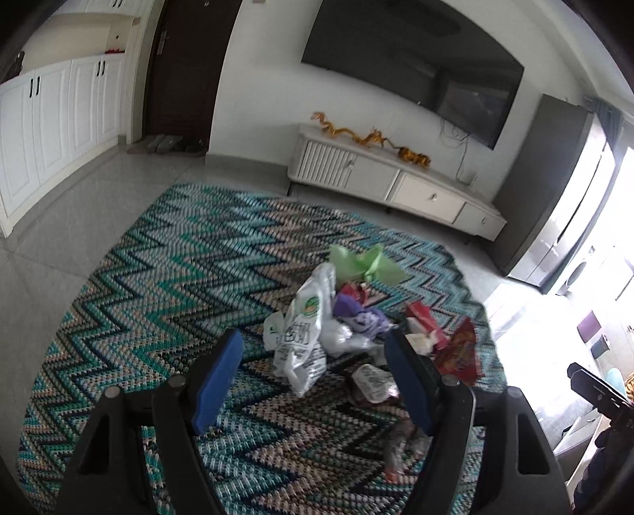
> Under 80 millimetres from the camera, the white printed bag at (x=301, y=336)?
no
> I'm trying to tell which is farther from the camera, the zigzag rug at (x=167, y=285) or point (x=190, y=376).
the zigzag rug at (x=167, y=285)
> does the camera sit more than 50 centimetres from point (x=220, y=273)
no
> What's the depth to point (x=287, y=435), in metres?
approximately 0.168 metres
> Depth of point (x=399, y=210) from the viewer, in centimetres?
approximately 179.6 centimetres
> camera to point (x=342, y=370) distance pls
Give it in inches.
approximately 9.0 inches
